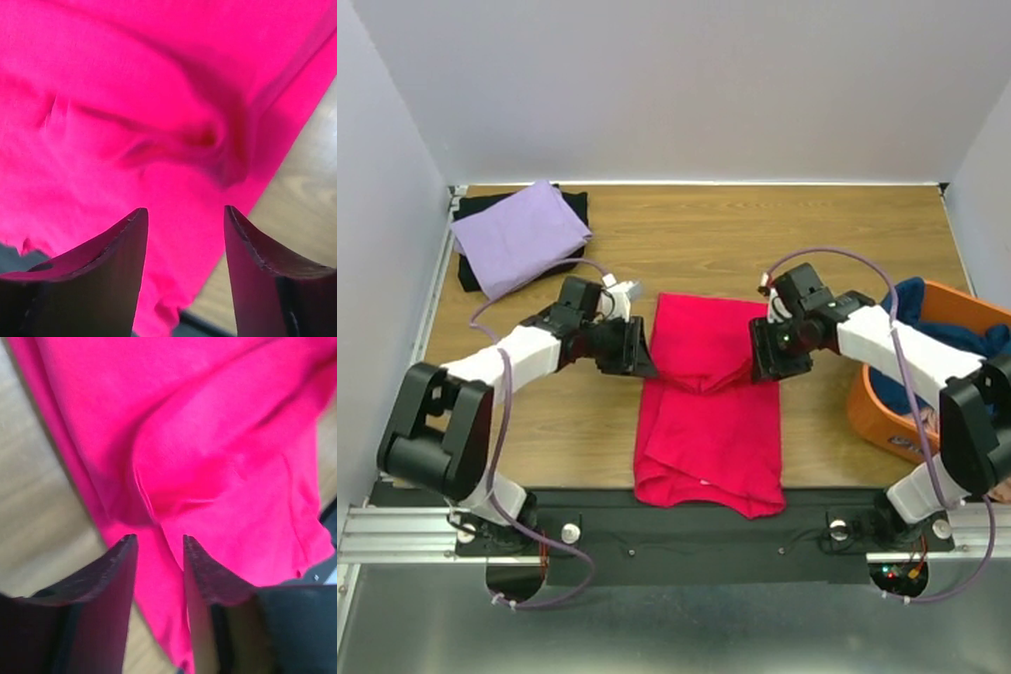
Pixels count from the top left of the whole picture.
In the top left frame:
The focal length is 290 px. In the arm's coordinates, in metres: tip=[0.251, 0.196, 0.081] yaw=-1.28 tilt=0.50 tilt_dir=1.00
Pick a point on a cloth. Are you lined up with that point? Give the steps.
Cloth: at (107, 108)
Where the gripper would land: (209, 175)
Gap right in the picture ≈ -0.066 m
Gap up in the picture ≈ 0.040 m
Picture right, in the arm's axes = (cos(yaw), sin(yaw)) = (cos(-1.28), sin(-1.28)) = (0.287, -0.958)
Picture up, in the arm's axes = (-sin(yaw), cos(yaw)) = (0.958, 0.287)
Move = gap right × picture right + gap up × picture up = -0.066 × (0.287, -0.958) + 0.040 × (0.958, 0.287) = (0.019, 0.075) m
New position = tip + move = (0.251, 0.196) + (0.019, 0.075) = (0.270, 0.271) m
Distance to move = √(0.019² + 0.075²) = 0.077 m
Lined up (within 0.02 m)? 0.077 ≥ 0.02, so no
